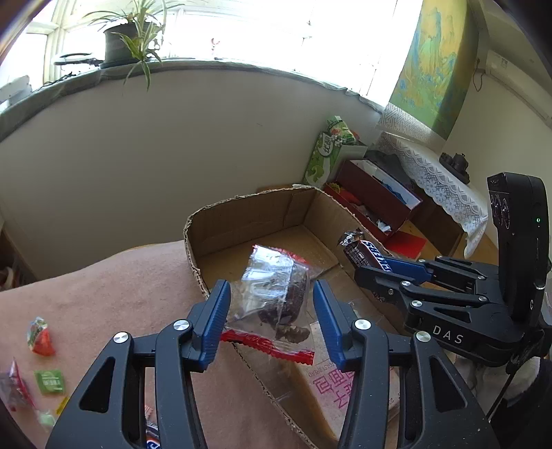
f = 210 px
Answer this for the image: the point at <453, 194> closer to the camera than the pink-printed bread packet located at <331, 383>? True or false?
false

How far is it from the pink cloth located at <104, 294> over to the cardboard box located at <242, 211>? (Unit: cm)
17.3 cm

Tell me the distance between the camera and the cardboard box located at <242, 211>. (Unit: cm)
21.6 cm

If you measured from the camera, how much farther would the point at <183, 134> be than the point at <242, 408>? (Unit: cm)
36.8 cm

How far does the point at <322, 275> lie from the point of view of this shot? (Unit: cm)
23.6 cm

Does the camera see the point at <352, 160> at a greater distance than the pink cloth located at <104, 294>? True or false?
true

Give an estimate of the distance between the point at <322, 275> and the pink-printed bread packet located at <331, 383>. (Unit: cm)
13.5 cm

